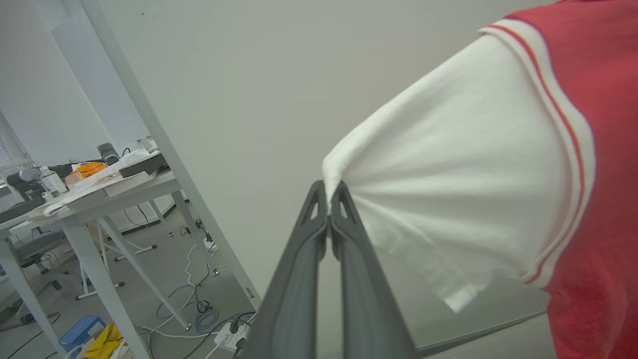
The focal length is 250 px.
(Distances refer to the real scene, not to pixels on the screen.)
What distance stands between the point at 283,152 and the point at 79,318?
1969mm

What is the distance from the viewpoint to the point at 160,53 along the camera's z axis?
0.355 meters

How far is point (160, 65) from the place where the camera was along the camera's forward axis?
1.186ft

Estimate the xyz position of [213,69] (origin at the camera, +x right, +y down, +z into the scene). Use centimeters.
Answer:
(-16.0, -15.6, 36.8)

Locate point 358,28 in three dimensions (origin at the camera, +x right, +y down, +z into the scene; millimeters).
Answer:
(59, -207, 350)

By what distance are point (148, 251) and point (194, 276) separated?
94.7cm

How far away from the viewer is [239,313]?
1.127 metres

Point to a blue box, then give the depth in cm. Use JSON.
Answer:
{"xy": [80, 330], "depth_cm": 103.7}

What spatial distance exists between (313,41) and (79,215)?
0.722 m

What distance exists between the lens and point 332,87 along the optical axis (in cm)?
38.1

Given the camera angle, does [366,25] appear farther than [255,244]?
No

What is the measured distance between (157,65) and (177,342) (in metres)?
1.244

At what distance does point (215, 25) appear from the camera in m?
0.346

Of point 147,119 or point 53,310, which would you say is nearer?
point 147,119

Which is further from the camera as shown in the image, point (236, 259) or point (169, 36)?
point (236, 259)

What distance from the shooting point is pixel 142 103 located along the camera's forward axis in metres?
0.387

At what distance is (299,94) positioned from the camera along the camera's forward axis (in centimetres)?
38.5

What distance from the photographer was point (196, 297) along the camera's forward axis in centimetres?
132.2
